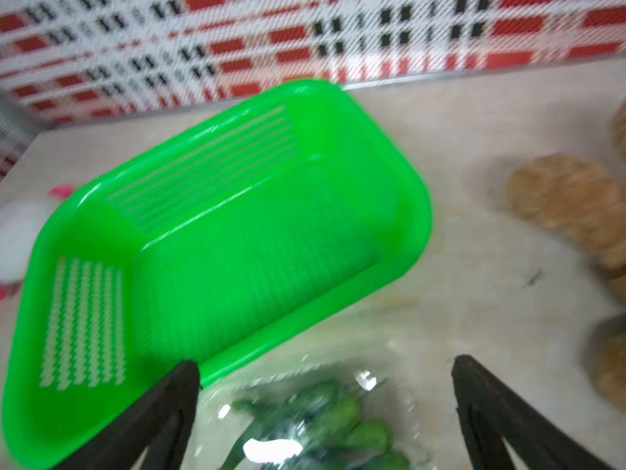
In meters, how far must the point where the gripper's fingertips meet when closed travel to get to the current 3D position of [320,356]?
0.194

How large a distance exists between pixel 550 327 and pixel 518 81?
0.368 metres

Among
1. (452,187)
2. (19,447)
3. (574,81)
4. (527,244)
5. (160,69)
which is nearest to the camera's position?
(19,447)

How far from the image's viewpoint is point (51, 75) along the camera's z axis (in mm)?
537

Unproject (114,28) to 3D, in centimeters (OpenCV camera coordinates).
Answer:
(-34.1, -33.2, 46.0)

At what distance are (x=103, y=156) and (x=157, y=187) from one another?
1.060 feet

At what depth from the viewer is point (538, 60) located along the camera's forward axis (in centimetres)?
42.1

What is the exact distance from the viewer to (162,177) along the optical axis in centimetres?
34.9

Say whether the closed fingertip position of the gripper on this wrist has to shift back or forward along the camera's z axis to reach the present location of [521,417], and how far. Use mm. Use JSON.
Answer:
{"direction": "back", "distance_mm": 30}

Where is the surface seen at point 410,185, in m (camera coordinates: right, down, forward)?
(0.090, -0.042, 0.240)

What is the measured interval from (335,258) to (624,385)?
0.831 ft

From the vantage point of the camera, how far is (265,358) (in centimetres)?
28.8

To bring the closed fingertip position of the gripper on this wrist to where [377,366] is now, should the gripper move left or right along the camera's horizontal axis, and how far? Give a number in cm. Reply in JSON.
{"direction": "right", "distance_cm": 6.0}

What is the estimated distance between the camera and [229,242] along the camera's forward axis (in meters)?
0.368

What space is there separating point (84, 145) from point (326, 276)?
0.644m

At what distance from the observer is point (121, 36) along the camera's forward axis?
0.469 meters

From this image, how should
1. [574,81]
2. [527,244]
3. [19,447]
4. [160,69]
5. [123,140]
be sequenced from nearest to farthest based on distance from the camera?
[19,447]
[527,244]
[574,81]
[160,69]
[123,140]

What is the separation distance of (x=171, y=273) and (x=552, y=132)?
0.549 metres

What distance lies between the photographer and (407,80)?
46.1cm

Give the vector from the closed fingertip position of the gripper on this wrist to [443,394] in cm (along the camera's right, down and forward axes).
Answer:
(11.5, 8.6, 14.1)

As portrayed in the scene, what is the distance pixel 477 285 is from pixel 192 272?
0.347 meters

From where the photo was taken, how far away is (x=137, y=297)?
0.355m

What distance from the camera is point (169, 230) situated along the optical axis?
1.320ft

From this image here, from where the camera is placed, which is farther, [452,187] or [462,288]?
[452,187]

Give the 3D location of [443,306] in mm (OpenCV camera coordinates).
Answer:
(137, 69, 272)

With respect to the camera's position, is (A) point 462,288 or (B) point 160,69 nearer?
(A) point 462,288
